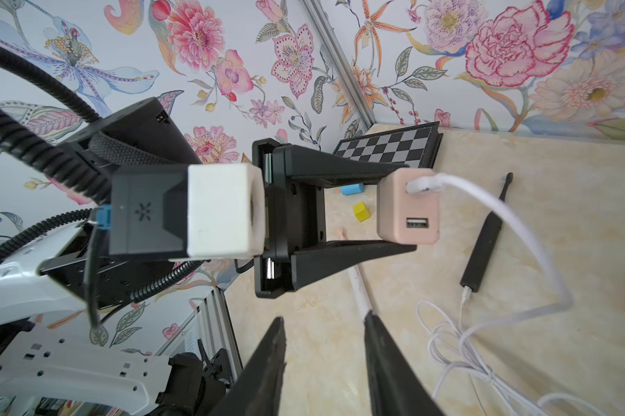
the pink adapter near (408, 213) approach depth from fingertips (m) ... 0.06
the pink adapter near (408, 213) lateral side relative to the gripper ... right
